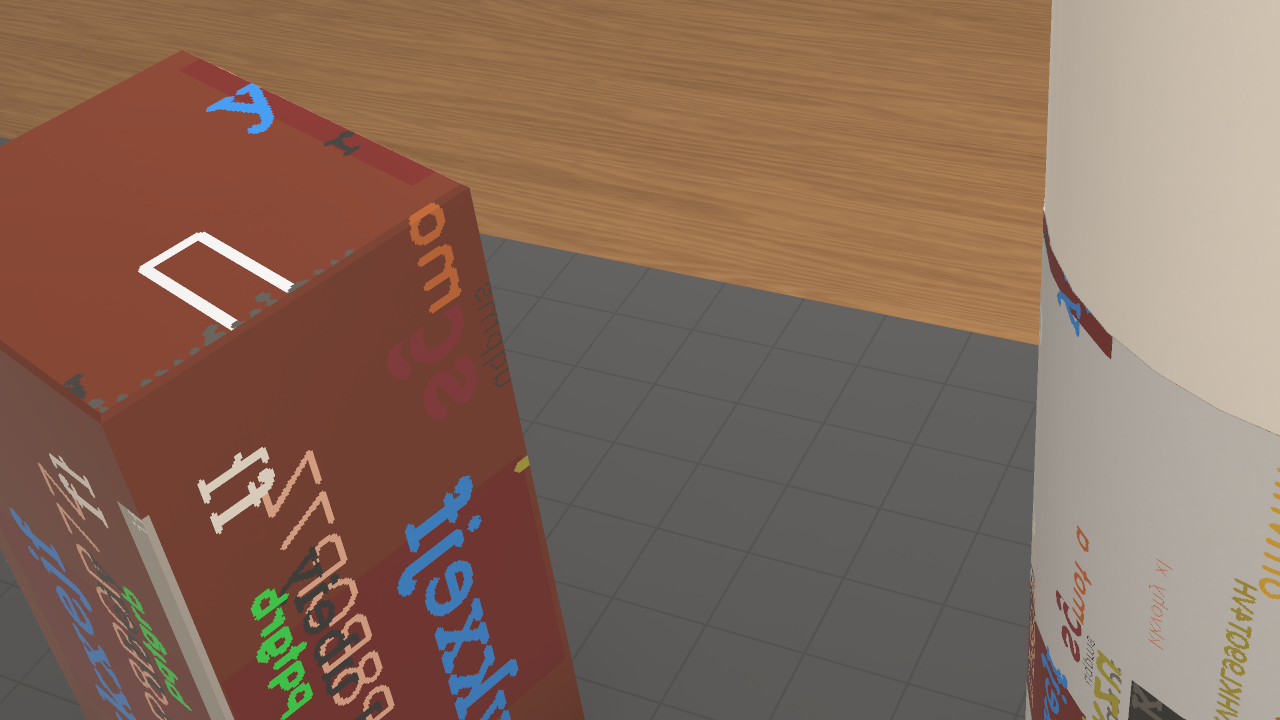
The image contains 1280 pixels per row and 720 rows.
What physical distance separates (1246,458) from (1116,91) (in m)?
0.038

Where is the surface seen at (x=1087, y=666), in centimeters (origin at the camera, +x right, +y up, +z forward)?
(5.4, -3.7, 21.1)

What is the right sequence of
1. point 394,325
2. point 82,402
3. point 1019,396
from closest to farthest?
point 82,402 < point 394,325 < point 1019,396

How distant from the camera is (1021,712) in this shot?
1.095 ft

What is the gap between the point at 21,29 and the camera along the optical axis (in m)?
2.052

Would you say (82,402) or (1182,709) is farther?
(82,402)

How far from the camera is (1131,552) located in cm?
19.1

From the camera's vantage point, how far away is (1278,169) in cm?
14.8

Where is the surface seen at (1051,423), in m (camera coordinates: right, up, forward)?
(0.048, -0.007, 0.203)

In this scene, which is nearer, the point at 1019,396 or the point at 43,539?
the point at 43,539

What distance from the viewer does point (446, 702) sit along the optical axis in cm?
30.1

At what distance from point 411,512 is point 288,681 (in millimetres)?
32

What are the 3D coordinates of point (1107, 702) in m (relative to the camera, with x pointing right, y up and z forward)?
(0.056, -0.041, 0.210)

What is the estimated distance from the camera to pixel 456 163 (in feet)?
5.621

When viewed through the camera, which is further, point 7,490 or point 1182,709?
point 7,490

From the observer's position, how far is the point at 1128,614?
0.197m

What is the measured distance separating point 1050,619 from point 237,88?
0.511 ft

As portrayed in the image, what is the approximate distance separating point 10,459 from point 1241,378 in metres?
0.188

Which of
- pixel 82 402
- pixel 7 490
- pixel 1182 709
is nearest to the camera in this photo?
pixel 1182 709

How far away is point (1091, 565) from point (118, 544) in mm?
137

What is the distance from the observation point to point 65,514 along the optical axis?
0.264 m

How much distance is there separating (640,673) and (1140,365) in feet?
0.638

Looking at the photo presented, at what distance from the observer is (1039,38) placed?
176.5 centimetres
